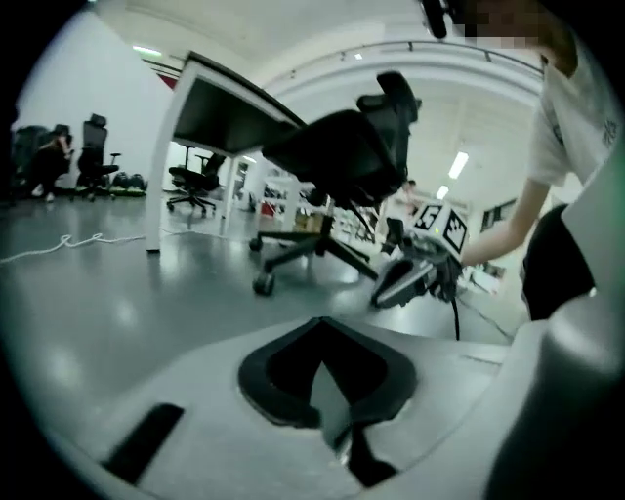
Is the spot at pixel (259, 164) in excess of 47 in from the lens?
Yes.
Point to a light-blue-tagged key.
This photo doesn't show any light-blue-tagged key.
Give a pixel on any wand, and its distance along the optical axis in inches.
The camera can't see the wand from here.
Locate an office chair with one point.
(342, 157)
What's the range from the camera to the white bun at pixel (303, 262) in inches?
I'd need a view that shows the white bun, and this one doesn't.
